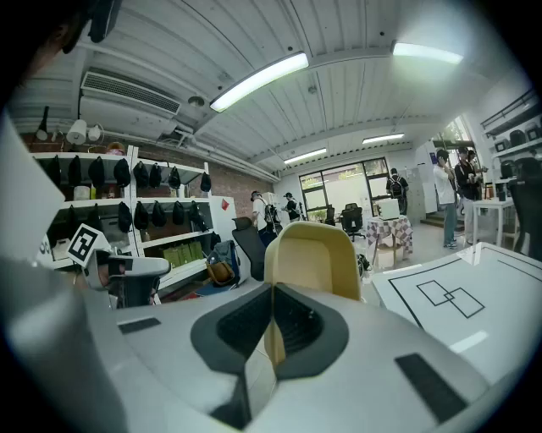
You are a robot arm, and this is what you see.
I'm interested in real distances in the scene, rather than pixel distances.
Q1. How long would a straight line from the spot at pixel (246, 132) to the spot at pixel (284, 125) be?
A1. around 0.84 metres

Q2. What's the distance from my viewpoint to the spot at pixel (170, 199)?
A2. around 1.17 metres

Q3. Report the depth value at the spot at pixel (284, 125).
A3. around 2.39 metres

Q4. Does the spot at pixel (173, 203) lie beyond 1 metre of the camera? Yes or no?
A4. yes

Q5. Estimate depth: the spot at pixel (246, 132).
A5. around 2.41 metres

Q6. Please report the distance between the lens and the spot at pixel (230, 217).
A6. around 2.06 metres

